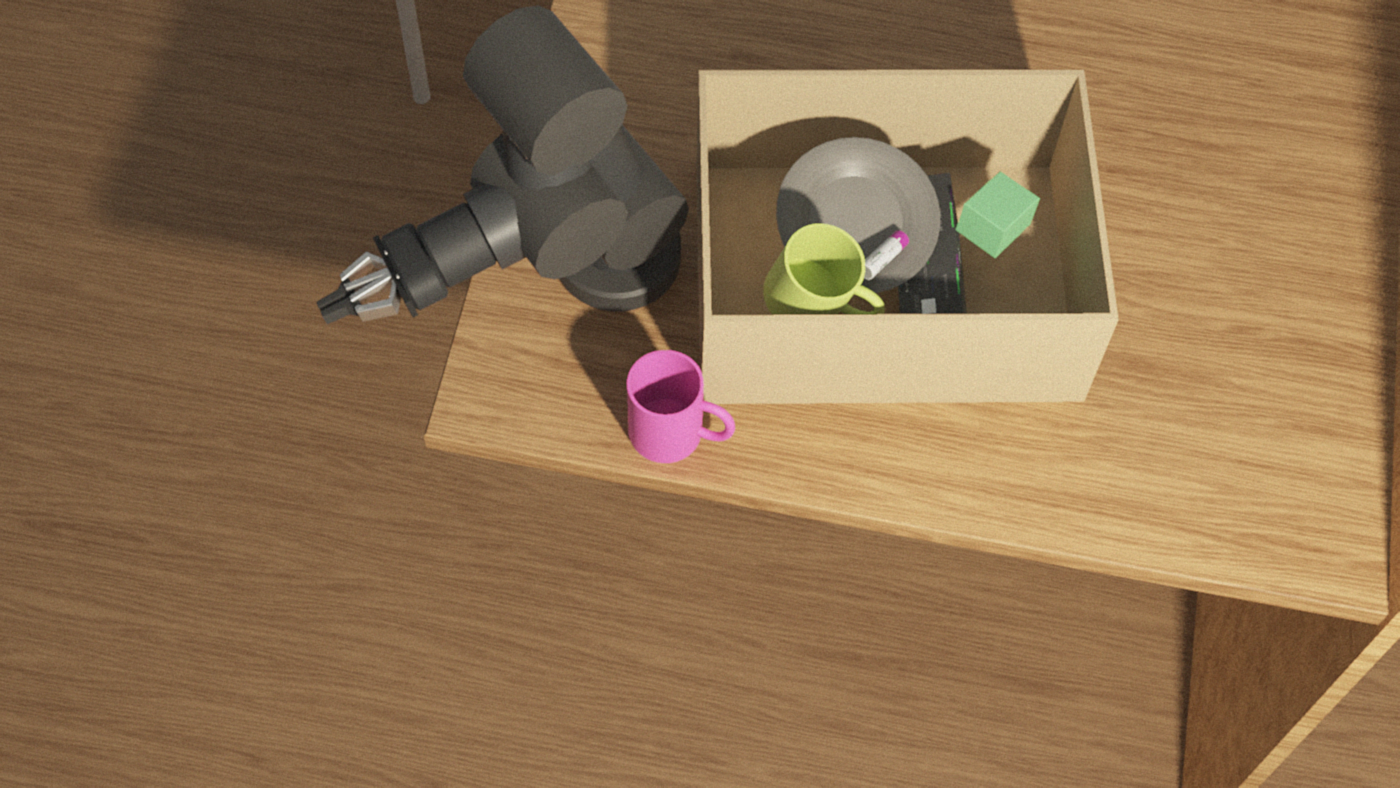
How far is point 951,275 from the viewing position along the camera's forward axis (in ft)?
6.457

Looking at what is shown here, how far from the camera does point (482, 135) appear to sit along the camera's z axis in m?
3.235

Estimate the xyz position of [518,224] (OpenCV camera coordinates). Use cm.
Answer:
(-16.8, -15.7, 178.9)

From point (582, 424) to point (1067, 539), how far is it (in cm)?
50.6

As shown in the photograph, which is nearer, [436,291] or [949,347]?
[436,291]

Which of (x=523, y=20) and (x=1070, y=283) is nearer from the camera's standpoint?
(x=523, y=20)

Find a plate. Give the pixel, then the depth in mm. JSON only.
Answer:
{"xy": [863, 202], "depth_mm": 2002}

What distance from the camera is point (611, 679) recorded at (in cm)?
279.1

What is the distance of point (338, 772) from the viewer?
107.01 inches

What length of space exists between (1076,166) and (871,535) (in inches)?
39.42

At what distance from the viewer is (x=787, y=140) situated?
2.104m

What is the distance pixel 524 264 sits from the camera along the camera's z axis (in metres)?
2.087

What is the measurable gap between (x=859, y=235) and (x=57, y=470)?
149.7cm

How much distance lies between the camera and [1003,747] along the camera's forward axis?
108.47 inches

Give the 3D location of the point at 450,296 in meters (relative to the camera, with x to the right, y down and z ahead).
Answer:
(-0.397, -0.155, 3.087)

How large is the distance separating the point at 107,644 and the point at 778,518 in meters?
0.997

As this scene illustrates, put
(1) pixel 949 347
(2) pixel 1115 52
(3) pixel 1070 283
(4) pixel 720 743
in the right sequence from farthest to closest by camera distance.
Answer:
(4) pixel 720 743 → (2) pixel 1115 52 → (3) pixel 1070 283 → (1) pixel 949 347

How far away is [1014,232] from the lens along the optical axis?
78.26 inches
